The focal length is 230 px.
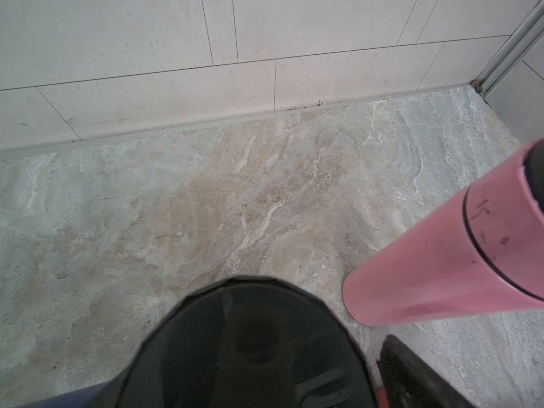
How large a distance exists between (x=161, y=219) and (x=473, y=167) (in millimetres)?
484

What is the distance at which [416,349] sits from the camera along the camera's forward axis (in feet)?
0.803

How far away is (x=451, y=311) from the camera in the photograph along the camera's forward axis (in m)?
0.133

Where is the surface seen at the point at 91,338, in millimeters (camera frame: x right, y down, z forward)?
(-193, 135, 243)

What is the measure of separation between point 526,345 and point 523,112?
0.410 meters

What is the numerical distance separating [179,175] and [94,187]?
0.115m

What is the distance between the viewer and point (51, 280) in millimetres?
269

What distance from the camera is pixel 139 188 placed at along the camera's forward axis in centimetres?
32.8

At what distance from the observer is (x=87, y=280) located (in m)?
0.270

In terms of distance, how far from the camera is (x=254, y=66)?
0.355 meters

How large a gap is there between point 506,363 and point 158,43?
548 millimetres

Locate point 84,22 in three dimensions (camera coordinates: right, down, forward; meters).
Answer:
(-0.212, -0.193, 0.272)

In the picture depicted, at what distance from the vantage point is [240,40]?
0.323m

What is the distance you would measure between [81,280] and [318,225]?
0.296m

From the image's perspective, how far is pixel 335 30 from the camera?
33.9cm

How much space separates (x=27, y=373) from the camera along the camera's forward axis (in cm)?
22.8

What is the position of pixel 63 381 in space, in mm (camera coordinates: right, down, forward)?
(-209, 167, 226)

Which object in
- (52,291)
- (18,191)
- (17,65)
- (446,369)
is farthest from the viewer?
(18,191)

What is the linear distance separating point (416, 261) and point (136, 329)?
279 millimetres

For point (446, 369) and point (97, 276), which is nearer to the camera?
point (446, 369)

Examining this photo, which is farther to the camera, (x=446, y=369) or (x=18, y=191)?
(x=18, y=191)

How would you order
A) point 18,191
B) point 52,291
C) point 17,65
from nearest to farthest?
point 52,291
point 17,65
point 18,191
